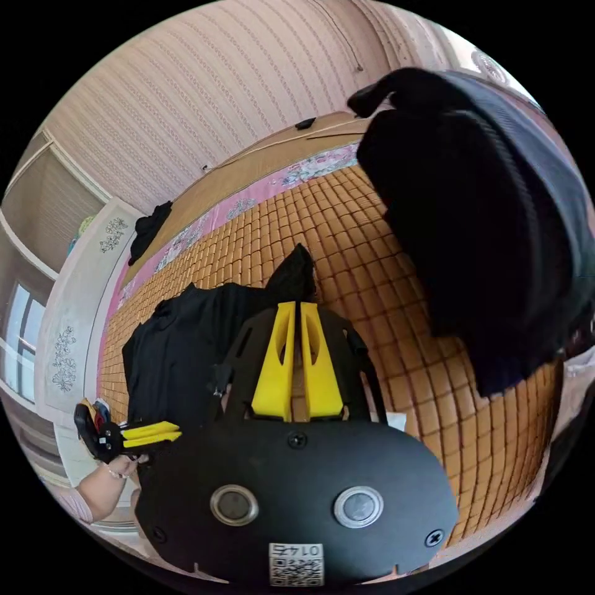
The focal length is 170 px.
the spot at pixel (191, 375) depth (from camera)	25.9 centimetres
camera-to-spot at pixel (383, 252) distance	22.2 centimetres
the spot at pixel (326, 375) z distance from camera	6.9 centimetres
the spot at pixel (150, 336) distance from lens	35.9 centimetres
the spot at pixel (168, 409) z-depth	24.2 centimetres
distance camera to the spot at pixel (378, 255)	22.4 centimetres
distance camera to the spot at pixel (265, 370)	7.1 centimetres
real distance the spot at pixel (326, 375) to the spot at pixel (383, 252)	21.4 centimetres
